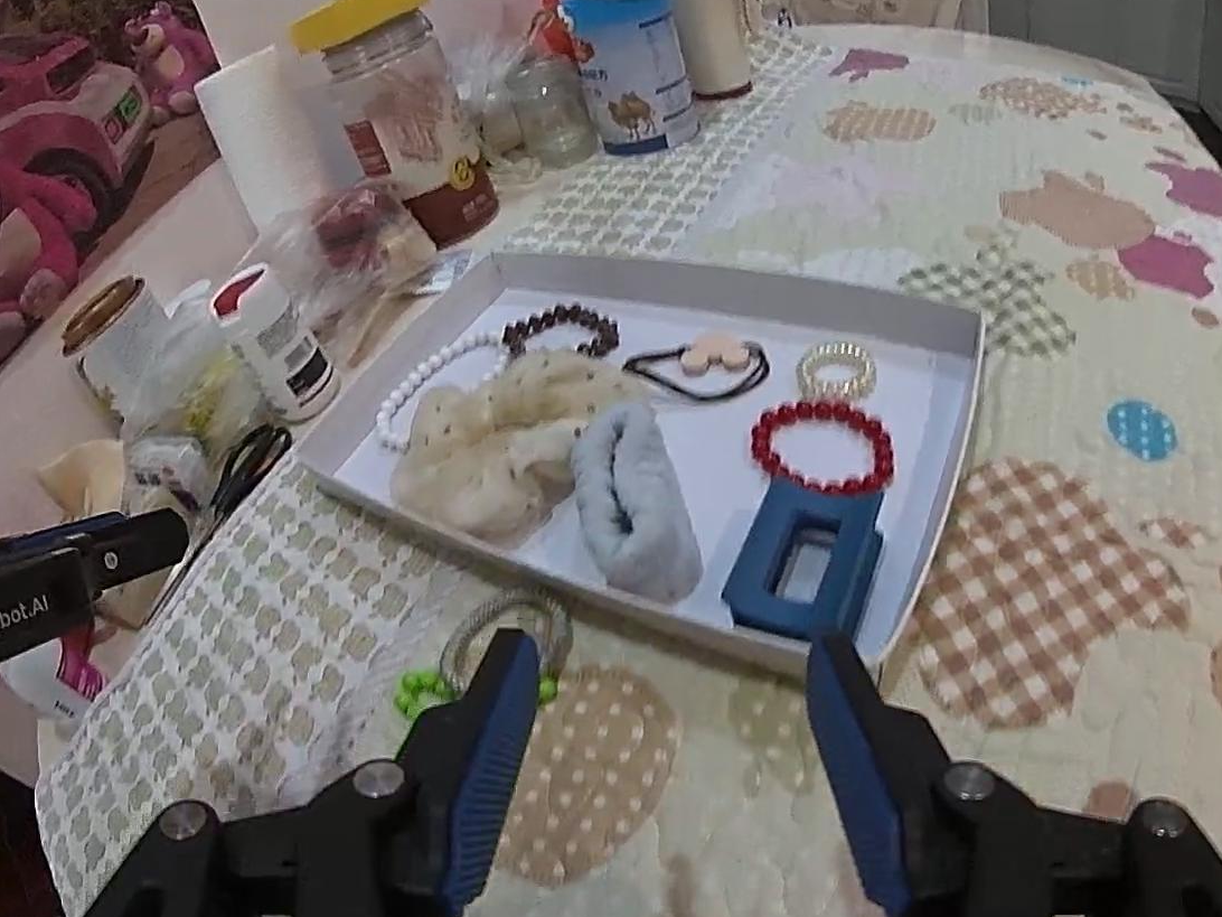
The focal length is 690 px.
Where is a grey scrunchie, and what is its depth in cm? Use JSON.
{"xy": [635, 512], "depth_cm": 26.8}
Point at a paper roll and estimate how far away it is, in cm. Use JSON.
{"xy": [260, 137], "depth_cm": 44.9}
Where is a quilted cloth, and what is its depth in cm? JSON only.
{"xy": [1088, 601], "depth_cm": 24.1}
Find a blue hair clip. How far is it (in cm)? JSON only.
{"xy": [802, 562], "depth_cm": 27.5}
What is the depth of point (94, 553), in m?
0.146
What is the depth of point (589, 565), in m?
0.307
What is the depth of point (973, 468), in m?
0.298
